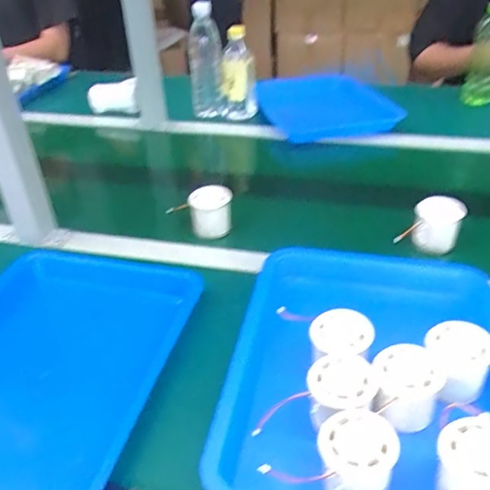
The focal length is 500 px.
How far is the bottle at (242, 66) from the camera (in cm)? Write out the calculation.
Edges: (236, 24), (241, 120)
True span ≈ 20.7 cm
Span in the image = √((241 − 236)² + (120 − 24)²) = 96 px
Distance = focal length × true span ÷ span in the image = 500 × 20.7 ÷ 96 = 107.8 cm
